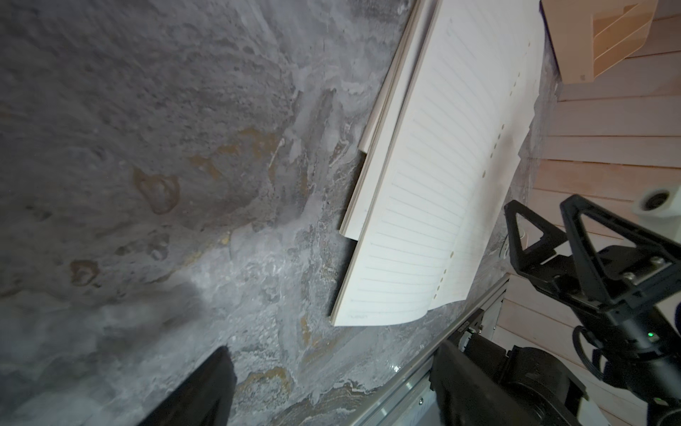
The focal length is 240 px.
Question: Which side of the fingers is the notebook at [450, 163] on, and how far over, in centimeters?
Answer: right 10.0

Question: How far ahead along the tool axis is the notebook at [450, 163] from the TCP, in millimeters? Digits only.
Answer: 139

